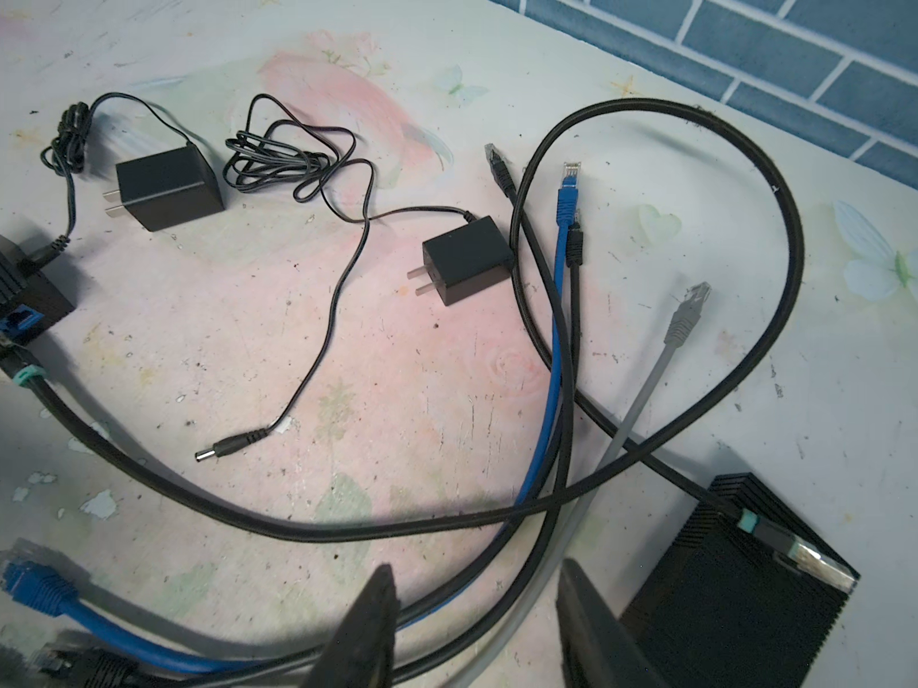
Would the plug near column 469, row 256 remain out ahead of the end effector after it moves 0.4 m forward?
No.
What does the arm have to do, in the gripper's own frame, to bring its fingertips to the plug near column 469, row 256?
Right by 0.001 m, up by 0.033 m, forward by 0.181 m.
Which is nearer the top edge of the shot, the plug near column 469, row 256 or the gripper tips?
The plug near column 469, row 256.
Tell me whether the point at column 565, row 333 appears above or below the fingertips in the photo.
Above.
